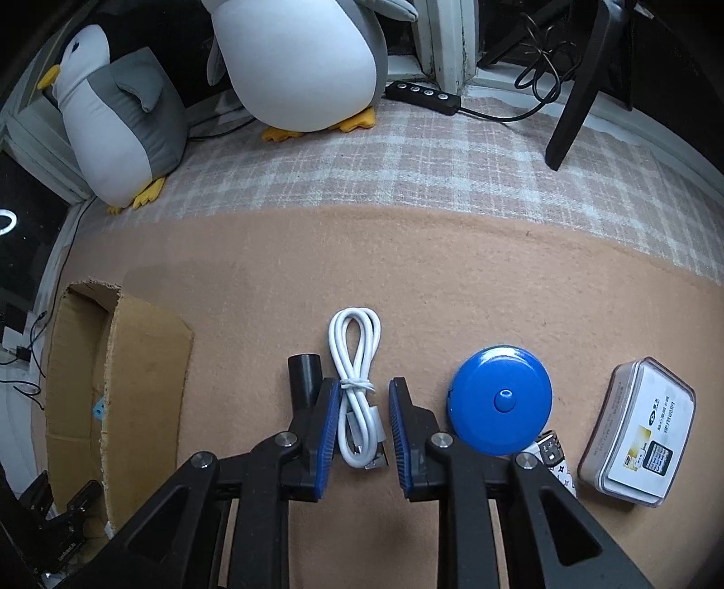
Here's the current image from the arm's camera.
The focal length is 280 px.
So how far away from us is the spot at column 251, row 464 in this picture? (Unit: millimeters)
63
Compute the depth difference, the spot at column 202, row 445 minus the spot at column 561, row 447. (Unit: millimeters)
38
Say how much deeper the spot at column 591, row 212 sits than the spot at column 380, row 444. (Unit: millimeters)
22
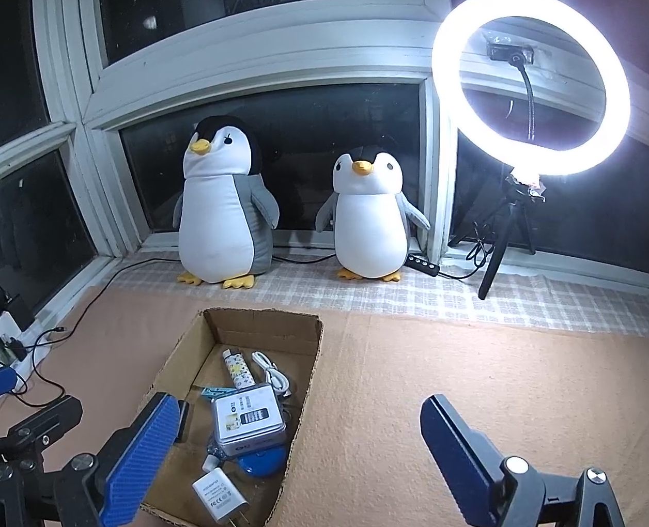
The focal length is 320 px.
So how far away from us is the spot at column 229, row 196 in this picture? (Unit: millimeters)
507
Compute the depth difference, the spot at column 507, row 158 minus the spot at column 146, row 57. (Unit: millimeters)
-61
